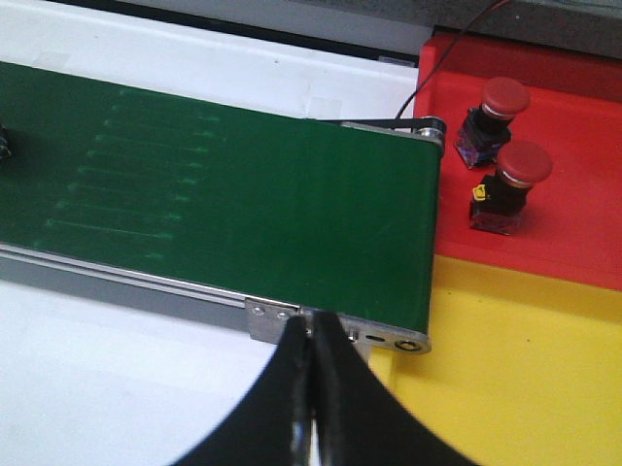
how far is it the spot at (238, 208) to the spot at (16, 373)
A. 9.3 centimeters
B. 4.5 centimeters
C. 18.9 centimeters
C. 18.9 centimeters
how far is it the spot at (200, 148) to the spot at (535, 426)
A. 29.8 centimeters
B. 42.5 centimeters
A. 29.8 centimeters
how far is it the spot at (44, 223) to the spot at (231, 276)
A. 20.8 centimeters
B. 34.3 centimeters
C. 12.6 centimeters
C. 12.6 centimeters
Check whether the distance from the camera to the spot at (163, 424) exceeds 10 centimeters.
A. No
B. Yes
B. Yes
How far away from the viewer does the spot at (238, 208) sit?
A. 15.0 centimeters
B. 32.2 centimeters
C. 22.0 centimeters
B. 32.2 centimeters
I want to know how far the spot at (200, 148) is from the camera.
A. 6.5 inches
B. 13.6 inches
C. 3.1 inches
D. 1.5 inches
B. 13.6 inches
